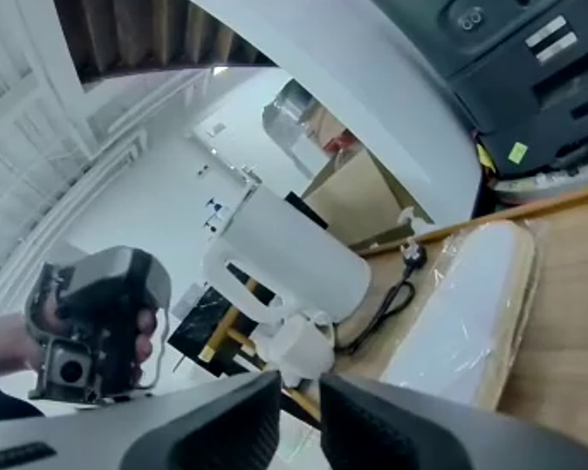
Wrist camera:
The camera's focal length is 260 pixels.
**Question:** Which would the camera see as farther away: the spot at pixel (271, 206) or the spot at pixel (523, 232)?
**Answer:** The spot at pixel (271, 206)

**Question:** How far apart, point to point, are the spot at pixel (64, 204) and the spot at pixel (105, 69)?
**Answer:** Around 1381mm

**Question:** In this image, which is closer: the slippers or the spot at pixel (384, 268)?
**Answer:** The slippers

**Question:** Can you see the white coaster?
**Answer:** No

